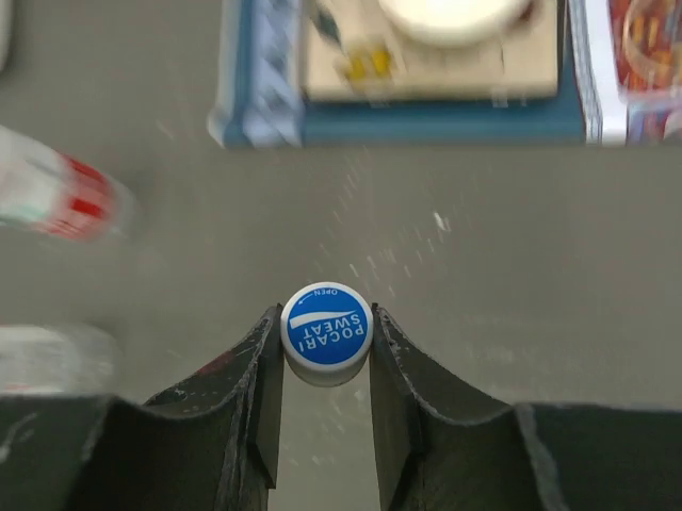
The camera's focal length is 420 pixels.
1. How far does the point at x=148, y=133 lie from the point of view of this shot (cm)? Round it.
Maybe 40 centimetres.
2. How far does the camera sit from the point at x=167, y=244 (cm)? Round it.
The depth is 38 centimetres.
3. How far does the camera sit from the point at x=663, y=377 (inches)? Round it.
12 inches, roughly.
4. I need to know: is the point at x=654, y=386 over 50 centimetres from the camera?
no
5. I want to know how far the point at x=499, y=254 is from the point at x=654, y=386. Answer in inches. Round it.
About 6 inches, straight-line.
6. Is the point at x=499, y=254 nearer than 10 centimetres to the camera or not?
no
